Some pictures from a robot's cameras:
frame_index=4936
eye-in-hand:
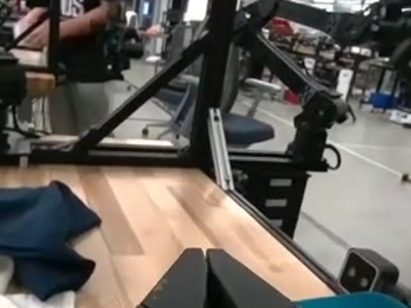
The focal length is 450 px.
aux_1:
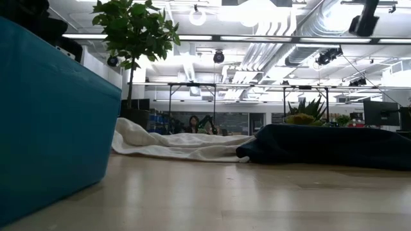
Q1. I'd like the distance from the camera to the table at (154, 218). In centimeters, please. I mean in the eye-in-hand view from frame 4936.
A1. 59 cm

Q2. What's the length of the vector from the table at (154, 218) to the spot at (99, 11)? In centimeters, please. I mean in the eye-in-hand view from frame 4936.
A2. 141 cm

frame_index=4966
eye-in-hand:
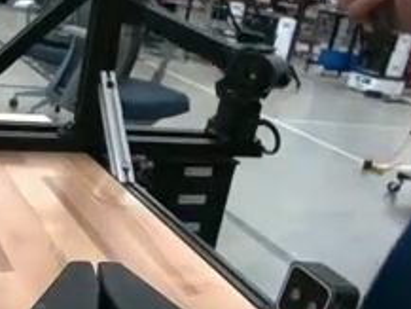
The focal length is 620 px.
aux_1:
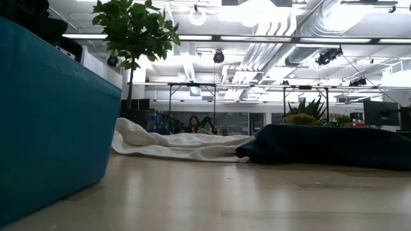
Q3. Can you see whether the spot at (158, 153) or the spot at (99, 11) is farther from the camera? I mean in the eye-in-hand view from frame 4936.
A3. the spot at (99, 11)

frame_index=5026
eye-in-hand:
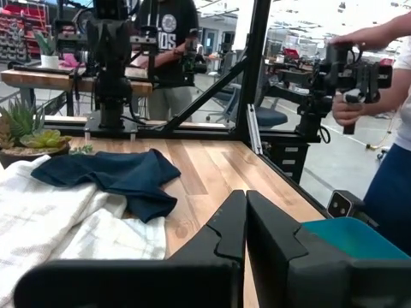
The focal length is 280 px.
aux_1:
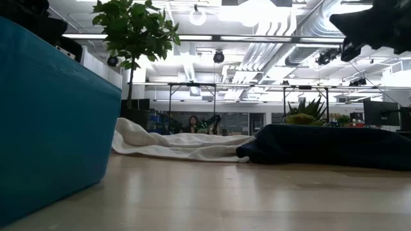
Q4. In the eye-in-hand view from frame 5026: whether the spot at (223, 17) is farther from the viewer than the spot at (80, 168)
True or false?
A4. true

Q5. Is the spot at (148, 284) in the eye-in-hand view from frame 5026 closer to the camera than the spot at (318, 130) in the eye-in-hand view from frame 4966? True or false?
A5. true

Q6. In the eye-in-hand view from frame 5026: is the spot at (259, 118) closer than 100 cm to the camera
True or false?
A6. false

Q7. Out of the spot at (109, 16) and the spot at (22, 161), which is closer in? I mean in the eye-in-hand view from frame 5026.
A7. the spot at (22, 161)

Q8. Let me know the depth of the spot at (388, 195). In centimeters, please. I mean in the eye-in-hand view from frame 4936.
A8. 393 cm

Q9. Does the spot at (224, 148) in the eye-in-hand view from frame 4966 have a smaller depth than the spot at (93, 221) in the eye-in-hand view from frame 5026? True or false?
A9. false

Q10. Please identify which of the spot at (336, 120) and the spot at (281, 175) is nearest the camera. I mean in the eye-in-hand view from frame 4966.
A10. the spot at (281, 175)

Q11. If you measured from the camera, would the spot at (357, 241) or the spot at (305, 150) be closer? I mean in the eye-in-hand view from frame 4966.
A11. the spot at (357, 241)

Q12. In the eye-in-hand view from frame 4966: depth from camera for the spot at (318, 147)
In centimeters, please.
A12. 516 cm

